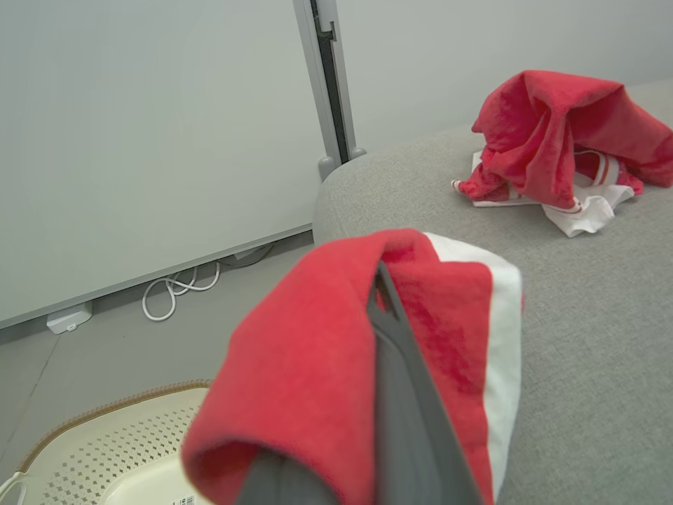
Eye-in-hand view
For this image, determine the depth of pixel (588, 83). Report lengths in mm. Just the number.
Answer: 207
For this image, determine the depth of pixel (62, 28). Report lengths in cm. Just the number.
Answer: 55.2
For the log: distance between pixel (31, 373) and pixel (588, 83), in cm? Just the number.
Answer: 109.5
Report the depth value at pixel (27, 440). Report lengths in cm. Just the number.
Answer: 65.6
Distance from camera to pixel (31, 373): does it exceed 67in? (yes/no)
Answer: No.
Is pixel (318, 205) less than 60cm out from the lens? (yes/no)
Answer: Yes.
